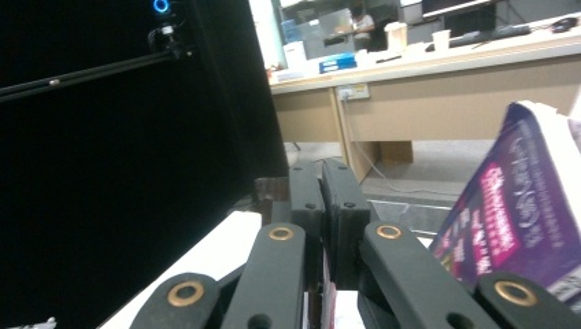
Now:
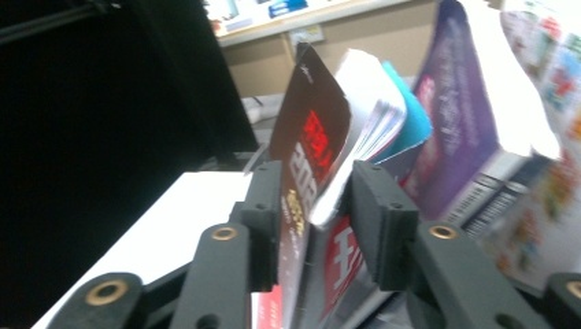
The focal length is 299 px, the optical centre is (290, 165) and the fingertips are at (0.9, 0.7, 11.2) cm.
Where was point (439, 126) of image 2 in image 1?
[516, 221]
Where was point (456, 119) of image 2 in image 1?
[534, 216]
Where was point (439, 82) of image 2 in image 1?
[512, 178]
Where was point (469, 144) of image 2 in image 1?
[551, 243]
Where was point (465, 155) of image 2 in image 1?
[548, 253]
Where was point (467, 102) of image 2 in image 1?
[547, 203]
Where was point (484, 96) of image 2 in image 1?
[565, 204]
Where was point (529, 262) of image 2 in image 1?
out of view
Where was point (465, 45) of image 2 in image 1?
[538, 149]
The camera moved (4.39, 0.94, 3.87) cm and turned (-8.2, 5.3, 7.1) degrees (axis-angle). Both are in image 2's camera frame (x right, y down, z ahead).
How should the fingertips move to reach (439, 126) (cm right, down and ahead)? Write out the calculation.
In image 1: (516, 221)
Lens distortion: small
Corrected for the turn = (516, 221) rotated by (8.2, -5.3, -7.1) degrees = (476, 151)
Shift in x = 476 − 439 = 37 px
Pixels from centre = 476 − 290 = 186 px
Depth = (focal length × move right − pixels from centre × move ahead) ÷ shift = (299 × 4.39 − 186 × 3.87) ÷ 37 = (1312.61 − 719.82) ÷ 37 = 592.79 ÷ 37 = 16.0 cm
Right of the camera = (x − centre x) × depth ÷ focal length = (439 − 290) × 16.0 ÷ 299 = 8.0 cm
Down from the camera = (y − centre y) × depth ÷ focal length = (126 − 165) × 16.0 ÷ 299 = -2.1 cm
Offset = (right, down, depth) − fingertips = (8.0, -2.1, 16.0) − (0.9, 0.7, 11.2) = (7.1, -2.8, 4.8) cm
Between the fingers? no
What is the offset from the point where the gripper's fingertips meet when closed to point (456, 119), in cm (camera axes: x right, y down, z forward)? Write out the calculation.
In image 1: (534, 216)
Lens distortion: small
Corrected for the turn = (534, 216) rotated by (8.2, -5.3, -7.1) degrees = (491, 144)
Shift in x = 491 − 456 = 35 px
Pixels from centre = 491 − 290 = 201 px
Depth = (focal length × move right − pixels from centre × move ahead) ÷ shift = (299 × 4.39 − 201 × 3.87) ÷ 35 = (1312.61 − 777.87) ÷ 35 = 534.74 ÷ 35 = 15.3 cm
Right of the camera ≈ 8.7 cm
Down from the camera ≈ -2.3 cm
Offset = (right, down, depth) − fingertips = (8.7, -2.3, 15.3) − (0.9, 0.7, 11.2) = (7.8, -3.0, 4.1) cm
Between the fingers? no
